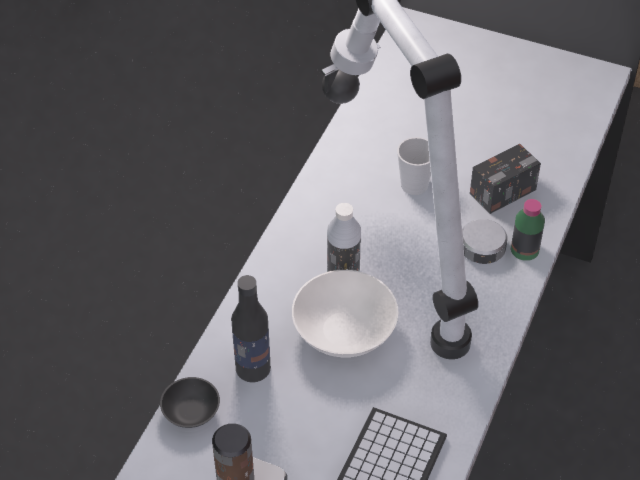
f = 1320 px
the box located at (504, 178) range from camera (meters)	2.4
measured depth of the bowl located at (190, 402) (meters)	2.2
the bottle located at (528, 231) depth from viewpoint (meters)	2.3
